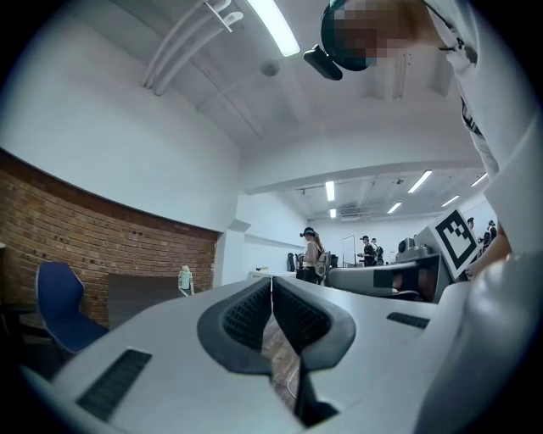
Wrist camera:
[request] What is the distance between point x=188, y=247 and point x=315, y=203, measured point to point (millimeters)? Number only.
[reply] 5003
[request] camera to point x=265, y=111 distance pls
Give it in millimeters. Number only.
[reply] 1994
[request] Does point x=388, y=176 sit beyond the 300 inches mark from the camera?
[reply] No
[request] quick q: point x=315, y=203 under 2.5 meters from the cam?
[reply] No
